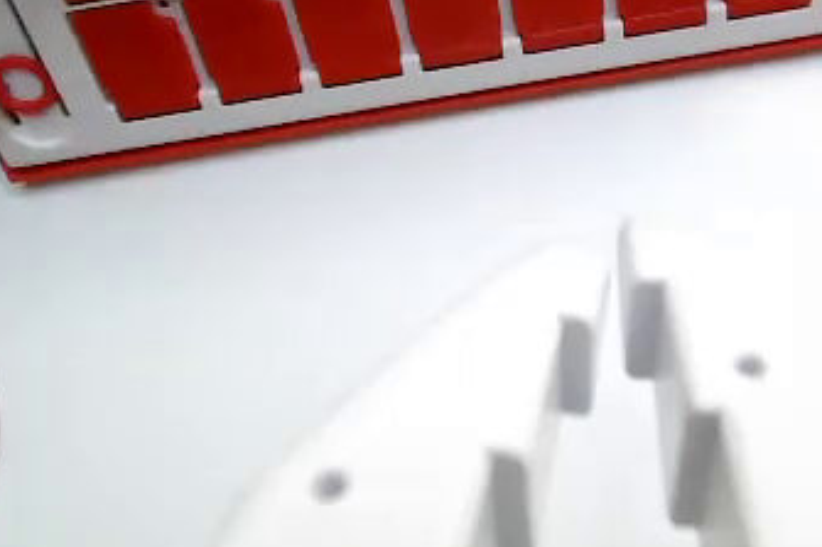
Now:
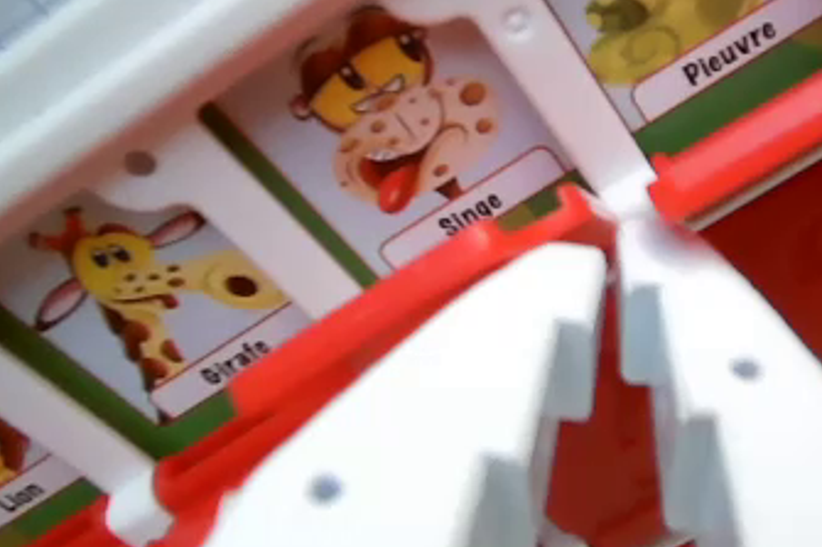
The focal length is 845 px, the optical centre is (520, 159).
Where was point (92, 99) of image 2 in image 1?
out of view
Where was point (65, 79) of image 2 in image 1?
out of view
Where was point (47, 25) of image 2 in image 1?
out of view
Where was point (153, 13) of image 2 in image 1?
out of view
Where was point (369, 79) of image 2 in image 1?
out of view
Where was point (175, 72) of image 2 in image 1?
out of view
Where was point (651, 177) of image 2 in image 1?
out of view
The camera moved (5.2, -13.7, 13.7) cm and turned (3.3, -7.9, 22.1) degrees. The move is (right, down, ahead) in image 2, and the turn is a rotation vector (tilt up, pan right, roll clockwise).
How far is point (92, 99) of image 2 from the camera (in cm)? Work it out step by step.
In image 1: out of view, so can't triangulate
Depth ~ 7.0 cm
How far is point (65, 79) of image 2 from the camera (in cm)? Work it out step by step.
In image 1: out of view, so can't triangulate
Depth ~ 7.0 cm
